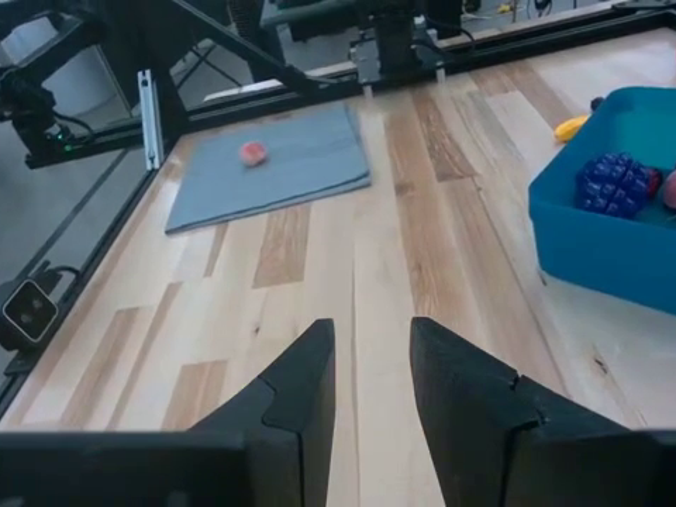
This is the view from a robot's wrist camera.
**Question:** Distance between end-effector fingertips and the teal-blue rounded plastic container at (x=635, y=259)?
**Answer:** About 9.3 in from the teal-blue rounded plastic container at (x=635, y=259).

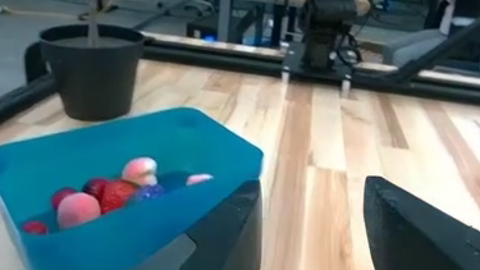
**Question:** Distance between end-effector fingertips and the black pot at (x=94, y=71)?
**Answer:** About 17.3 in from the black pot at (x=94, y=71).

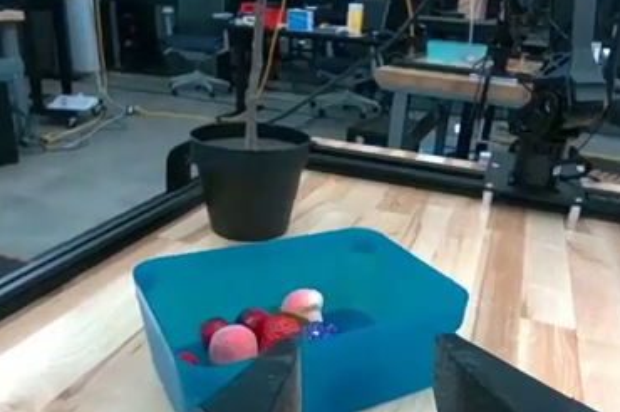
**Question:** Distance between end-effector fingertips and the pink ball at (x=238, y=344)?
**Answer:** About 9.6 in from the pink ball at (x=238, y=344).

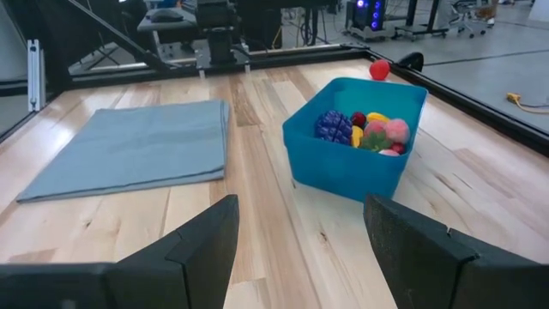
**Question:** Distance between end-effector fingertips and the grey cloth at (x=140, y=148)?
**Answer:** About 13.5 in from the grey cloth at (x=140, y=148).

